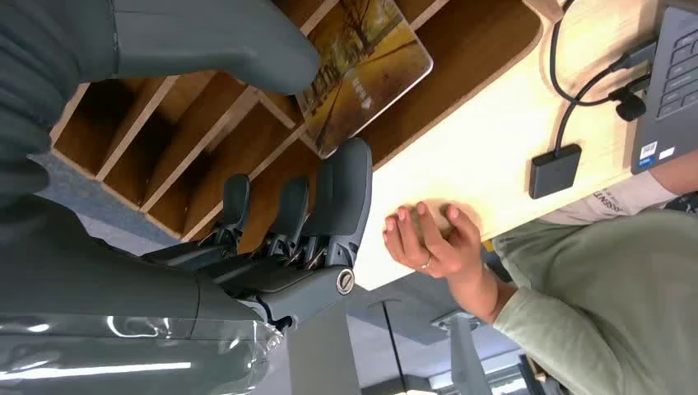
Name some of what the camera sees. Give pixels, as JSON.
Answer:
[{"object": "card", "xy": [365, 69]}, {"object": "wooden slotted box", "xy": [206, 140]}]

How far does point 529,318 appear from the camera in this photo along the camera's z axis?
52.4 cm
